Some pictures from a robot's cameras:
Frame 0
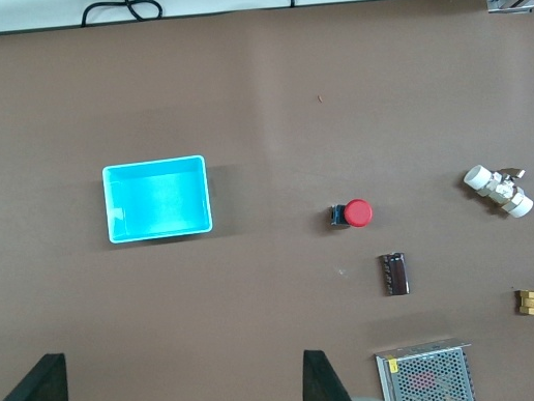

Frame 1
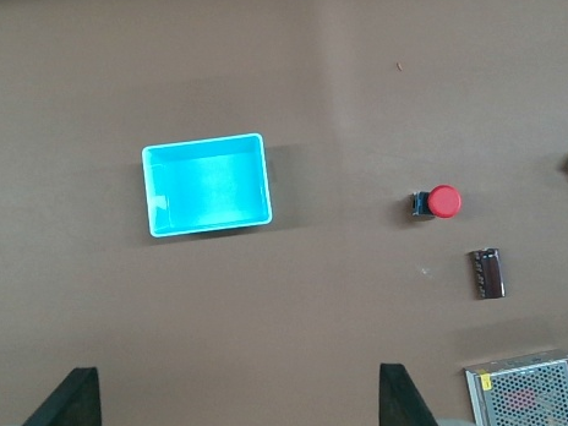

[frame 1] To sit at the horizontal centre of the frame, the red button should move left.
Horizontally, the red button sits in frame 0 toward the right.
